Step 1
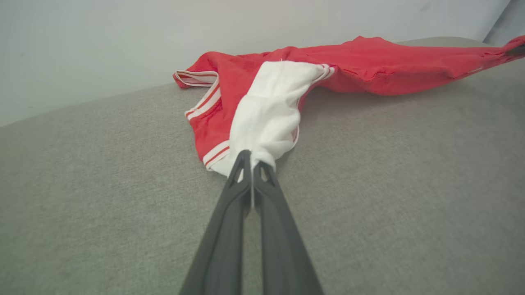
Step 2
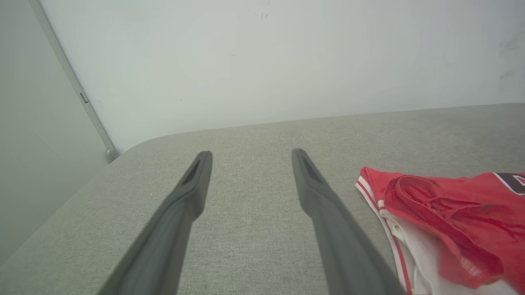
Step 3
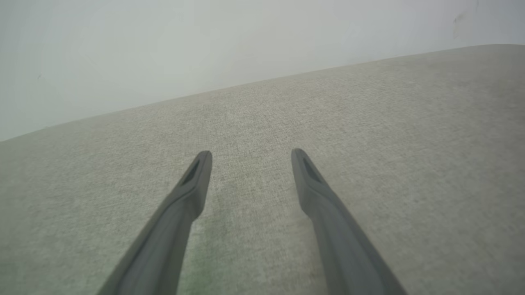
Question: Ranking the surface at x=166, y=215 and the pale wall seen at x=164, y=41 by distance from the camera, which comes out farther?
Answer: pale wall seen at x=164, y=41

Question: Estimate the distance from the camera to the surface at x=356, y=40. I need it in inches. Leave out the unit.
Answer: 16.8

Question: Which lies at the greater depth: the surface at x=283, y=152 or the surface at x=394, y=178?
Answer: surface at x=283, y=152

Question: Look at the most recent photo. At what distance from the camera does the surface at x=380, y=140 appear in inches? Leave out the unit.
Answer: 6.2

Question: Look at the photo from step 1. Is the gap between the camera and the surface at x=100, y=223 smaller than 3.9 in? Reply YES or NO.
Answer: NO

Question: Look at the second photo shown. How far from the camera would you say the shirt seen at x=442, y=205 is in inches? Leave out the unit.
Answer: 7.0

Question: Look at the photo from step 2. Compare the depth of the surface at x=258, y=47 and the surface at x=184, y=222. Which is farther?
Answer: surface at x=258, y=47

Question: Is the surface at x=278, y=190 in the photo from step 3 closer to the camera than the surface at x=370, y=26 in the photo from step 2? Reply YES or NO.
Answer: YES

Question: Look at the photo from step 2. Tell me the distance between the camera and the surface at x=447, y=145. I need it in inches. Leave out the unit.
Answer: 12.6

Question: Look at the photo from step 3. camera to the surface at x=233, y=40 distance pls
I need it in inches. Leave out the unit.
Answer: 15.3

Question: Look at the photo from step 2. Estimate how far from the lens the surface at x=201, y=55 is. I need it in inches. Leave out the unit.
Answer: 24.1

